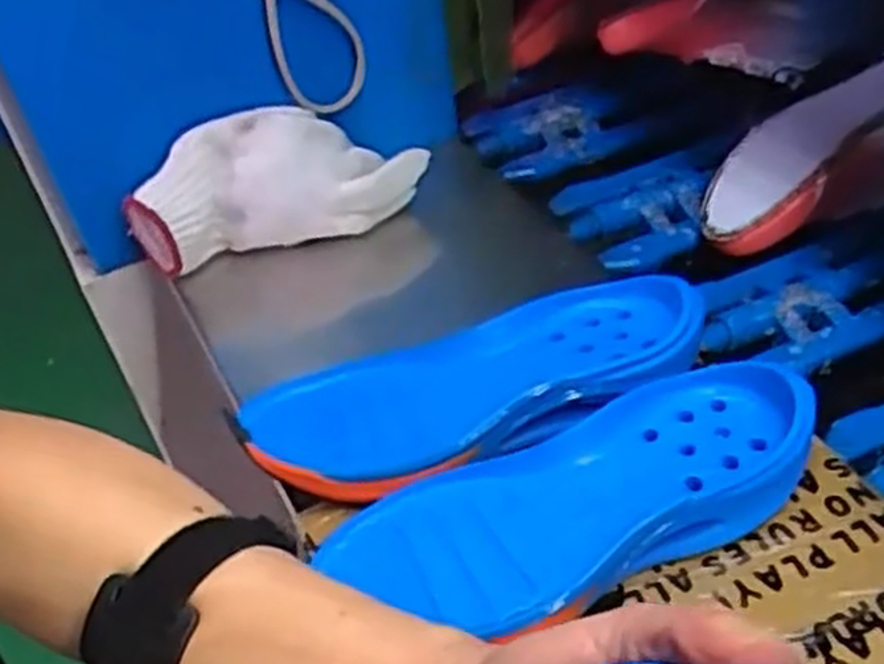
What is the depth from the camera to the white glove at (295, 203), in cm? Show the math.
Opposite edges: (125, 221), (427, 150)
True span across the line of sight ≈ 19.8 cm
Span in pixels = √((427 − 125)² + (221 − 150)²) = 310 px
Focal length ≈ 1000 px
Distance = focal length × true span / span in pixels = 1000 × 19.8 / 310 = 63.9 cm
